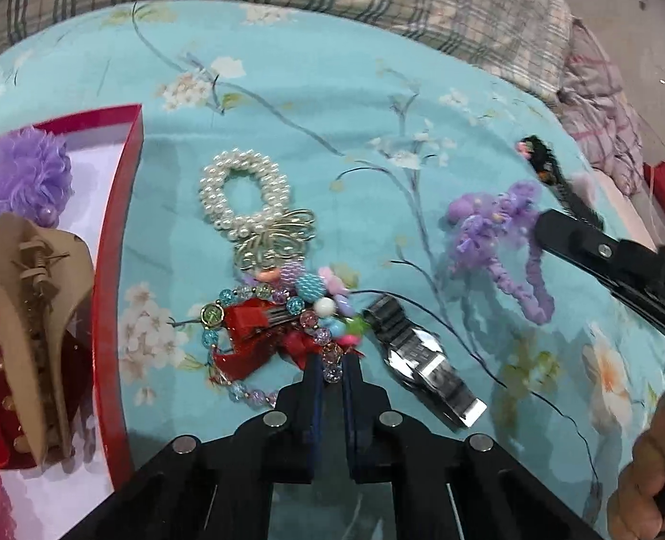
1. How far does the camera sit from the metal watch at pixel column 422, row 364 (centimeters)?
~13.3 cm.
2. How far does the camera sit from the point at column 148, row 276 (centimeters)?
~12.5 cm.
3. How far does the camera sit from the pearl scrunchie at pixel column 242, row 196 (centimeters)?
~16.7 cm.
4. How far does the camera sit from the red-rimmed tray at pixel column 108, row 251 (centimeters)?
~9.9 cm.
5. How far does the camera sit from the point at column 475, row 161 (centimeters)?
~22.2 cm.
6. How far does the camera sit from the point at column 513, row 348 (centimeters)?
~15.0 cm.
